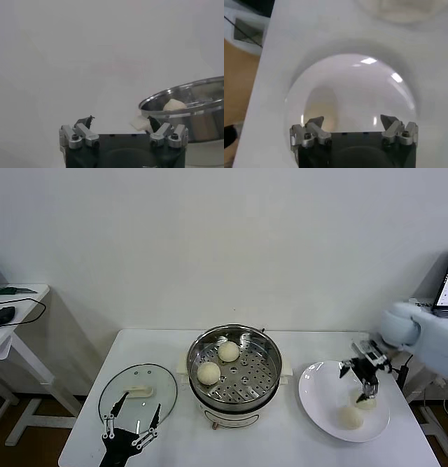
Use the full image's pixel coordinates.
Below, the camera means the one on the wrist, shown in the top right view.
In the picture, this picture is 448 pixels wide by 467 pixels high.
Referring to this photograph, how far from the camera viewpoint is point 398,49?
0.366m

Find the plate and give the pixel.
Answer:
(352,95)

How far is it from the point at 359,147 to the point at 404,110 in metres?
0.254

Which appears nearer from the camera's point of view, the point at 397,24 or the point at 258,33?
the point at 397,24

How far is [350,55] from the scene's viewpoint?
0.345 m

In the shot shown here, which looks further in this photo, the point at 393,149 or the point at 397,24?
the point at 397,24

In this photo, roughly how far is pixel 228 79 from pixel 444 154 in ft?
4.469

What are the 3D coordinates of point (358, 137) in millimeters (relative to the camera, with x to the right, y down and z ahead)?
(24, 56, 155)

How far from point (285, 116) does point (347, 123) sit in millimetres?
147

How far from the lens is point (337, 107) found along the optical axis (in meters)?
0.368

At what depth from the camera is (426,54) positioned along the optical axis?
14.26 inches

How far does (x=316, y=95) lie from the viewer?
1.204 ft

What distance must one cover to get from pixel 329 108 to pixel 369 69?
5.28 inches

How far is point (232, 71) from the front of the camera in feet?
3.830

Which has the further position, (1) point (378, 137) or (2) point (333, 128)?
(2) point (333, 128)

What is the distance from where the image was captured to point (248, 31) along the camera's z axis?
3.189 feet

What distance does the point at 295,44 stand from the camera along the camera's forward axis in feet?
1.244

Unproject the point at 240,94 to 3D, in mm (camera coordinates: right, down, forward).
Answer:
(-704, 77, 1170)
